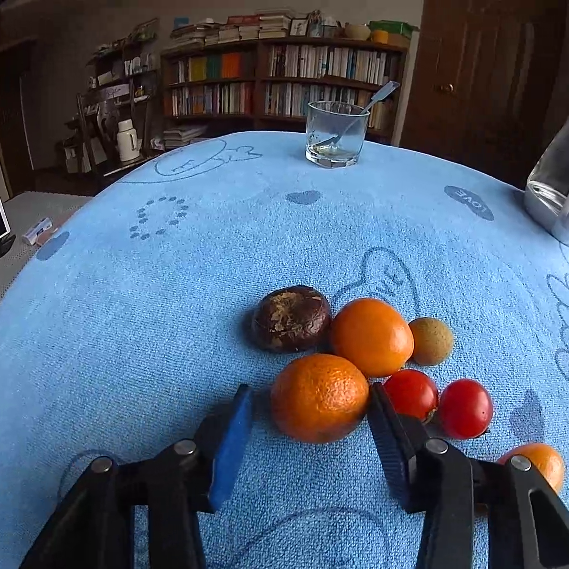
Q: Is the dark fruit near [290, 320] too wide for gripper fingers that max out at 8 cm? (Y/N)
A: N
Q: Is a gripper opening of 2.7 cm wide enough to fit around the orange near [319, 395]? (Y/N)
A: N
